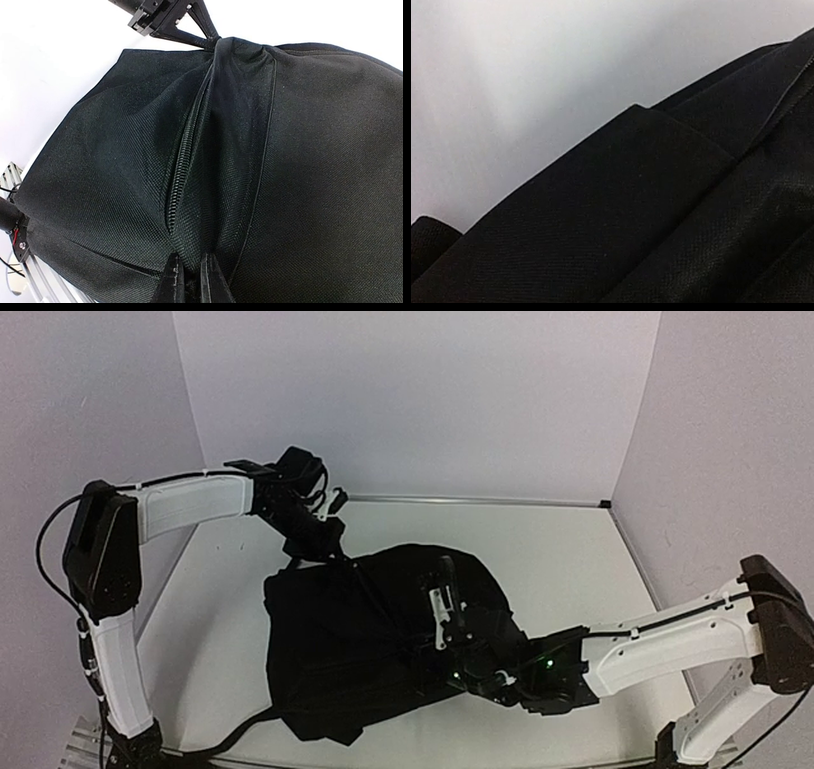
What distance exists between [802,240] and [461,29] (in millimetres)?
193

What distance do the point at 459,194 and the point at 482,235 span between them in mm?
82

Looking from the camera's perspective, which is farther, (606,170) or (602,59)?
(602,59)

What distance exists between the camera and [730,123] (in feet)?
0.388

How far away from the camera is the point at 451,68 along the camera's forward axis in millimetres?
193

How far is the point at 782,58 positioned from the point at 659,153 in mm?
56

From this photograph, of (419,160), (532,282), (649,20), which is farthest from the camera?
(649,20)

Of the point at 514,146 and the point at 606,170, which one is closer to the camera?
the point at 606,170

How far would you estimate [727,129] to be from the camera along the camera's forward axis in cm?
11.8

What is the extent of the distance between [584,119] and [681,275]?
0.127 m

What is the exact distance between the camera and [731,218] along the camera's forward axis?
0.102 metres

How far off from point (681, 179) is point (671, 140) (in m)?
0.014

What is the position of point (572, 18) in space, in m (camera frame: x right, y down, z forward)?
(-0.024, -0.075, 0.206)

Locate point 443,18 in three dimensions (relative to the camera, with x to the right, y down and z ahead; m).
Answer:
(-0.096, -0.073, 0.191)

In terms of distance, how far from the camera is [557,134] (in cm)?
20.5

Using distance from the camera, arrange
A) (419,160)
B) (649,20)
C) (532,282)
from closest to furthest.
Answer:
1. (532,282)
2. (419,160)
3. (649,20)

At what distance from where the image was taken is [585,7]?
0.680 feet

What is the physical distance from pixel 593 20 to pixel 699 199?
0.138 meters

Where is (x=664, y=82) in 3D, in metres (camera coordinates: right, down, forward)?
(0.030, -0.040, 0.217)

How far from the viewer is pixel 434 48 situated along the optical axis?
7.50 inches

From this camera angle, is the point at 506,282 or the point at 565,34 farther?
the point at 565,34

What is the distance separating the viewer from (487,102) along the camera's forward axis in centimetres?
19.7

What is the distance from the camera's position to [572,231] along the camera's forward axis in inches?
4.49
